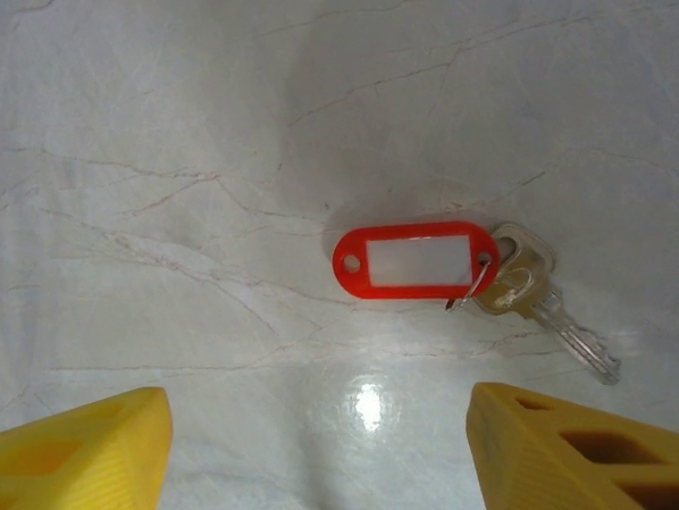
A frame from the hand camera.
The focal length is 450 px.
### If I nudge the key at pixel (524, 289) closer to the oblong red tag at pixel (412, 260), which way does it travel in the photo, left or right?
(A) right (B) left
(B) left

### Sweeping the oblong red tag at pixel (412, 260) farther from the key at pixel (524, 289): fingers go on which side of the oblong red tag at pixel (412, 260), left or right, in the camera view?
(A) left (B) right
(B) right

